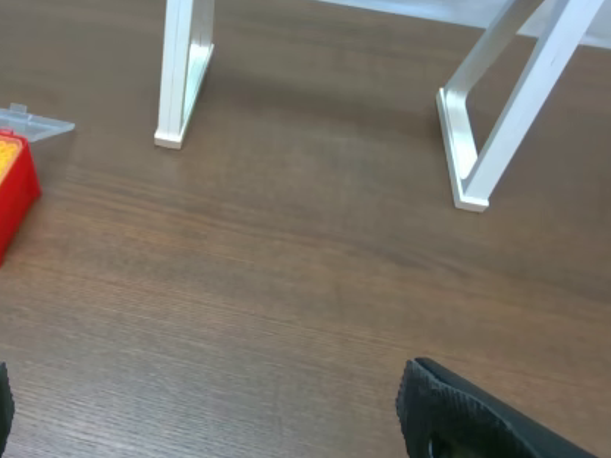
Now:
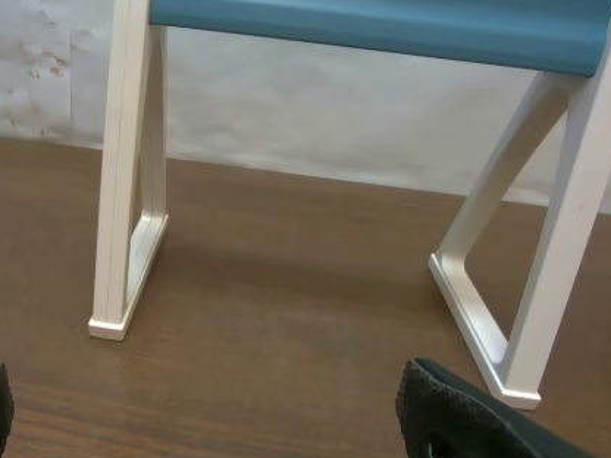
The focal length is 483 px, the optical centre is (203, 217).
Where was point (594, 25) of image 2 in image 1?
out of view
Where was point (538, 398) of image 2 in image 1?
[486, 204]
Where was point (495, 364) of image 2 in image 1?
[462, 180]
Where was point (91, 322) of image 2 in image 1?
[156, 134]
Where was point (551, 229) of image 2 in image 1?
[526, 76]
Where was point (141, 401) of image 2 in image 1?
[196, 192]
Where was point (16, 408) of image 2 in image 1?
[110, 193]
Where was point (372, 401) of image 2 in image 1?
[363, 200]
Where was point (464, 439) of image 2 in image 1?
on the gripper
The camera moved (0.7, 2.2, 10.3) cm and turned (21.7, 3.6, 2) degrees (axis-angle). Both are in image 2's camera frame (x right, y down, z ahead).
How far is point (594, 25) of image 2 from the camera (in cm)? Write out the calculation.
Same point in image 1: out of view, so can't triangulate
Estimated depth ≈ 26.5 cm
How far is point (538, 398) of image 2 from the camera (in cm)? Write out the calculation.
Same point in image 1: (486, 204)
Lens distortion: small
Without the rotation = (486, 204) rotated by (-21.7, -3.6, -2) degrees = (464, 381)
Disparity in x = 464 − 538 = -74 px
Pixels from centre = 464 − 203 = 261 px
Depth = (focal length × move right − pixels from centre × move ahead) ÷ disparity = (483 × 0.7 − 261 × 10.3) ÷ (-74) = (338.1 − 2688.3) ÷ (-74) = -2350.2 ÷ (-74) = 31.8 cm
